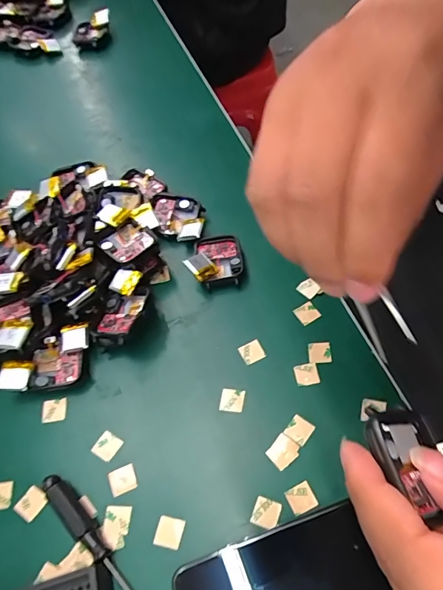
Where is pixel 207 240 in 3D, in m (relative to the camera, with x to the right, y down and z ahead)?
(-0.010, -0.042, 0.345)

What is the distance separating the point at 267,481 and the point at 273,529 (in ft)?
0.089

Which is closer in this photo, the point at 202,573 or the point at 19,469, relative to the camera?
the point at 202,573

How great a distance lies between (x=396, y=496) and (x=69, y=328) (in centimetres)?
24.8

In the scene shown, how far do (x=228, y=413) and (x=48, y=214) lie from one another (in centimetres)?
21.9

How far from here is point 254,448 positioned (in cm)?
25.7

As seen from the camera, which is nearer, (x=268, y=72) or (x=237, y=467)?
(x=237, y=467)

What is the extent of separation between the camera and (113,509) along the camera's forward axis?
0.249m

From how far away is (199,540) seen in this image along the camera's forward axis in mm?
232

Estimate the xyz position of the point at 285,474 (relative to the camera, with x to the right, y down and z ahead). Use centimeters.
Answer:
(3.9, 11.1, 24.6)

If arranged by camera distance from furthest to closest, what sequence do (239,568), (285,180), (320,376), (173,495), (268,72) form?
(268,72) > (320,376) > (173,495) > (239,568) > (285,180)

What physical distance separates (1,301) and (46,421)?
91 millimetres

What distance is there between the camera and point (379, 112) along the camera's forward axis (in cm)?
13.9

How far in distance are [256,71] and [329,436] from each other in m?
0.974

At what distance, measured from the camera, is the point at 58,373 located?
29.8cm

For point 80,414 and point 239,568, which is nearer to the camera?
point 239,568

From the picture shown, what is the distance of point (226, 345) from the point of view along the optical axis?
0.302m

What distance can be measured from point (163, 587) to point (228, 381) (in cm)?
12.7

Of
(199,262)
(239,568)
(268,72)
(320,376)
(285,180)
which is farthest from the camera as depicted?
(268,72)

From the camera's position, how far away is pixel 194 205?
36.8 centimetres

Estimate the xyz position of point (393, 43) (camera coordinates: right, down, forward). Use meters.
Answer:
(0.056, -0.081, 0.139)

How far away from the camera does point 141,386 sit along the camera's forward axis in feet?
0.966

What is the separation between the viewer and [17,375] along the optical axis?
0.292 meters
